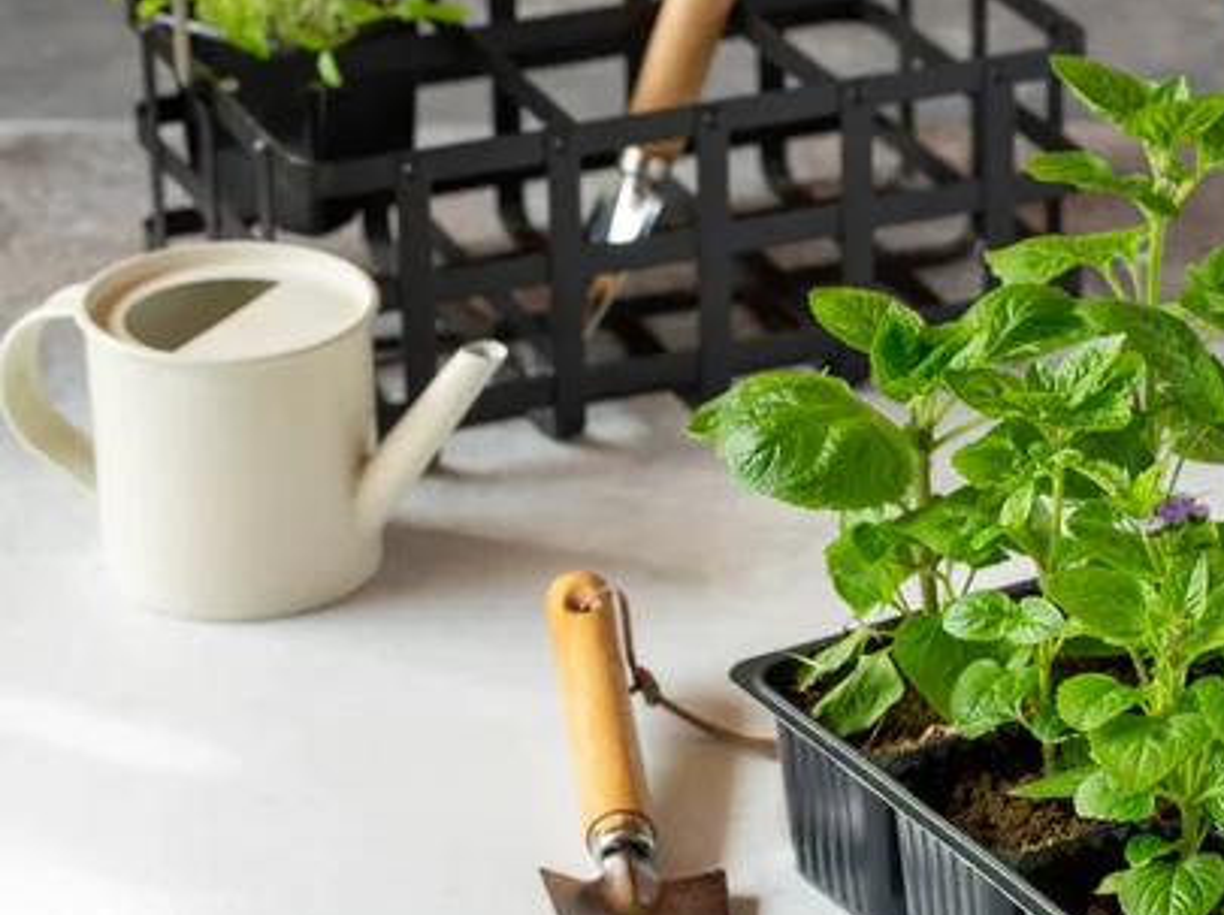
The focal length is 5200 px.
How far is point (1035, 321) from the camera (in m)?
1.374
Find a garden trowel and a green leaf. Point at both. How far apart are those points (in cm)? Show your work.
Garden trowel: pixel (621, 837), depth ≈ 147.3 cm
Green leaf: pixel (808, 442), depth ≈ 137.0 cm
Difference across the image ≈ 12.2 cm
Depth difference = 147.3 − 137.0 = 10.3 cm
Straight-line distance = √(difference across the image² + depth difference²) = √(12.2² + 10.3²) = 16.0 cm
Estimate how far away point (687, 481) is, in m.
1.729
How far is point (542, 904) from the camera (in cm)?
148.0
